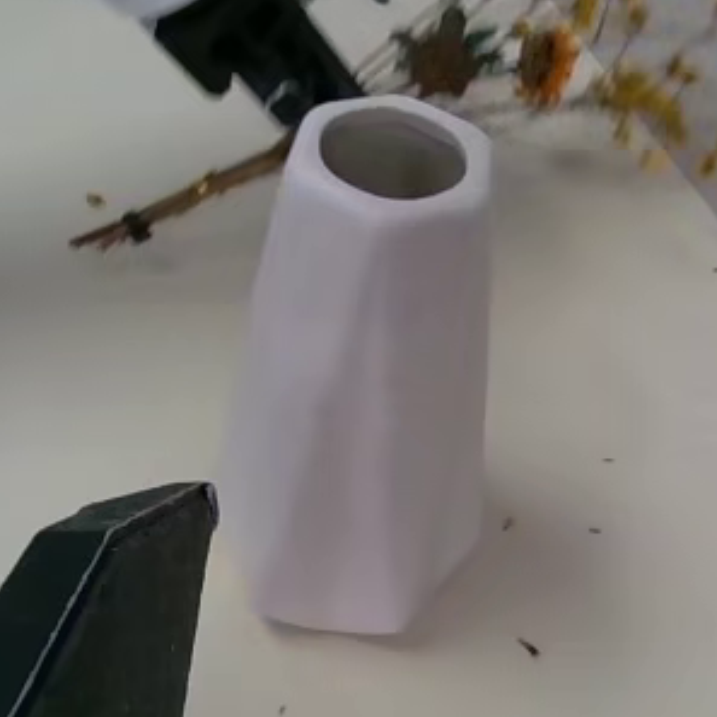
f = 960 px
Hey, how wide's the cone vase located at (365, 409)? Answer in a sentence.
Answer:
For the cone vase located at (365, 409), the width is 56mm.
